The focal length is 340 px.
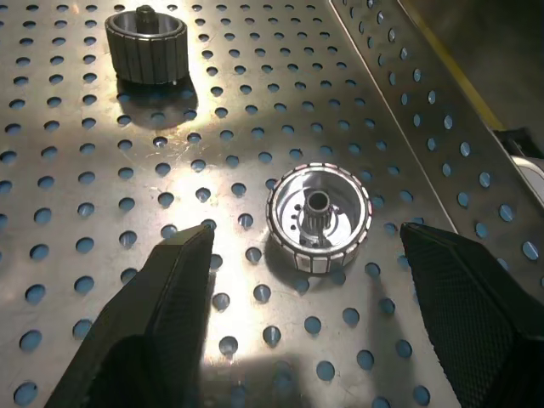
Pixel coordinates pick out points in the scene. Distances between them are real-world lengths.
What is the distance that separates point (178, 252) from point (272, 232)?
0.04 m

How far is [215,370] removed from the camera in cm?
10.5

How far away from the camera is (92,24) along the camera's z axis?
185 millimetres

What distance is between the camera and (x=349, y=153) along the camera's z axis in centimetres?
15.7

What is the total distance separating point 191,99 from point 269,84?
0.139ft

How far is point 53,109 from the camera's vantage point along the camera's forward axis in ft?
0.50

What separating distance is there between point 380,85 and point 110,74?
142 millimetres

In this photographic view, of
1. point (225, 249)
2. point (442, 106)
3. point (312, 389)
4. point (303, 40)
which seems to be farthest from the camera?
point (303, 40)

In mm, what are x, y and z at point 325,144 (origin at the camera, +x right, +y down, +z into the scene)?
(25, -29, 158)

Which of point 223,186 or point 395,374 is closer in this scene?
point 395,374

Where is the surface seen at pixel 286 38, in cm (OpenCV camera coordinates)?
(0.8, -10.0, 19.8)

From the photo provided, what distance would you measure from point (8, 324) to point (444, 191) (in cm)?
17.2

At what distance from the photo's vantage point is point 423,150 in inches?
6.15

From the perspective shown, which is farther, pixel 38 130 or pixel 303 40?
pixel 303 40

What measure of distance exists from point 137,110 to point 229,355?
11.7cm

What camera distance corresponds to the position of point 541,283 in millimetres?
112

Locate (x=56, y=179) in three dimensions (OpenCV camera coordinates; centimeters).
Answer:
(-8.7, -1.0, 13.3)

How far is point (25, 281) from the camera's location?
0.11 m

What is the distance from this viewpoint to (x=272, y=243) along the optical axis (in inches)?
5.10

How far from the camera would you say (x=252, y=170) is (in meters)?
0.15

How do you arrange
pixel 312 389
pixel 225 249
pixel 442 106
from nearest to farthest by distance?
pixel 312 389, pixel 225 249, pixel 442 106

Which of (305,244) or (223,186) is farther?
(223,186)
